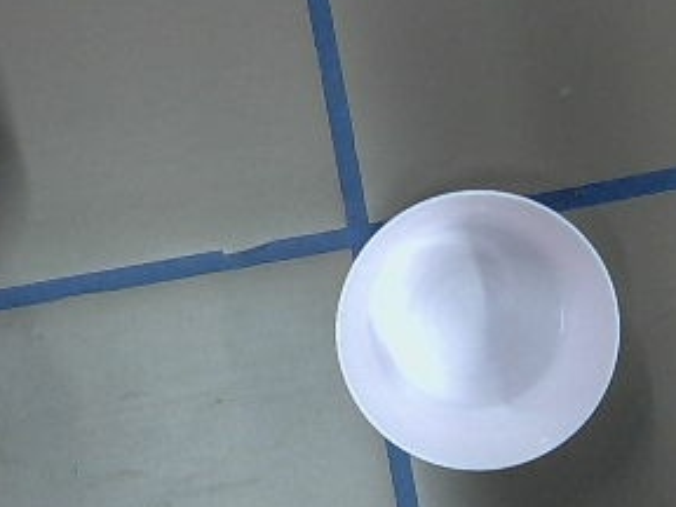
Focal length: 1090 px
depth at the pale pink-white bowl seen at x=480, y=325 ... 0.50 m.
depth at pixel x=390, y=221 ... 0.50 m.
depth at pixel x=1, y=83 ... 0.51 m.
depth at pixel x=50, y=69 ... 0.51 m.
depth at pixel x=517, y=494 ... 0.51 m.
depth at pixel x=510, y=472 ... 0.51 m.
